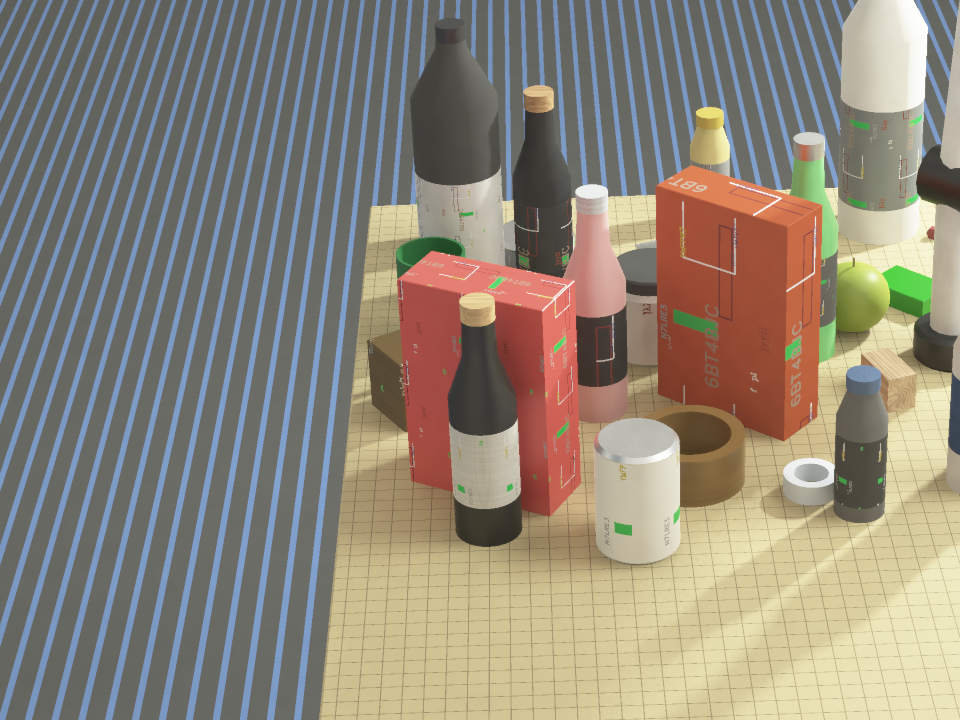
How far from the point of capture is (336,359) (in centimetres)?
403.8

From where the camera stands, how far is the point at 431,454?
2.234m

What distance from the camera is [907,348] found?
7.992ft

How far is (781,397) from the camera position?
7.450 feet

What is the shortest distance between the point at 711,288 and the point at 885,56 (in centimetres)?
41.0

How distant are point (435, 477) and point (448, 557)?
0.116 metres

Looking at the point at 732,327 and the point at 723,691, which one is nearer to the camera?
the point at 723,691

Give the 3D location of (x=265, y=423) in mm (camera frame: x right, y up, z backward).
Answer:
(-340, -101, -3868)

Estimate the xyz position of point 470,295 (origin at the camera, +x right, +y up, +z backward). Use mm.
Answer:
(-8, 55, -2083)

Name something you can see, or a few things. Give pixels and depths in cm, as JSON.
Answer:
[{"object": "bottle", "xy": [542, 192], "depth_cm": 248.2}]

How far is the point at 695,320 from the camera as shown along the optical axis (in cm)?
230.5

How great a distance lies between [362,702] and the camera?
6.473ft

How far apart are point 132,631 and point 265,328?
0.876 metres

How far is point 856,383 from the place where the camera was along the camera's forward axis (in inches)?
82.99

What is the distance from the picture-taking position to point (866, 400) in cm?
211.4

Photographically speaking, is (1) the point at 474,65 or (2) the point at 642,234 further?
(2) the point at 642,234

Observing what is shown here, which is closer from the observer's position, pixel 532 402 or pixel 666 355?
pixel 532 402

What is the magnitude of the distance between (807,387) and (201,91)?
116.45 inches
